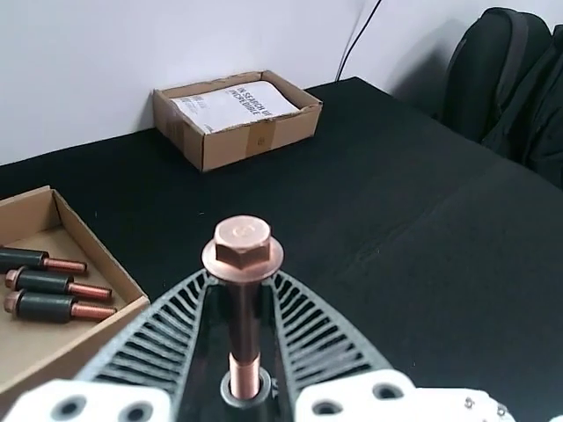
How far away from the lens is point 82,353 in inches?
11.56

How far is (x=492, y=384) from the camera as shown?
0.37 meters

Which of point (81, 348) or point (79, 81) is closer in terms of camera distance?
point (81, 348)

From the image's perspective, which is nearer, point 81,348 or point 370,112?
point 81,348

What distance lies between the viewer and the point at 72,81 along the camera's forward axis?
18.69 inches

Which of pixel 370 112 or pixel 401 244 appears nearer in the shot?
pixel 401 244

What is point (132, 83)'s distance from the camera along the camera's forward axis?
52.5 cm

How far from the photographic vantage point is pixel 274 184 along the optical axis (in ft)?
1.75

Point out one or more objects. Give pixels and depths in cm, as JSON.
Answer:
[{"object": "copper bolt", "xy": [242, 251], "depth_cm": 11.3}]

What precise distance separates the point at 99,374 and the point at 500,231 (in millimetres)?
594

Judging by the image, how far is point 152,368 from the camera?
0.280 feet

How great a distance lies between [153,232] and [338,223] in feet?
0.72

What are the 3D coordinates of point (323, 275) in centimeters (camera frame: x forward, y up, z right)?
(42.6, -7.7, 5.3)

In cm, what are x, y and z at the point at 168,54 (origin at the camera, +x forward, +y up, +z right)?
(53.4, 19.9, -13.9)

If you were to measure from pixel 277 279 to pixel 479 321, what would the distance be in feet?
1.27

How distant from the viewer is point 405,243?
0.50 meters

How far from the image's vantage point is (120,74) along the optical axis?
507 mm

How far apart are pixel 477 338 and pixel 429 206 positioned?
8.33 inches
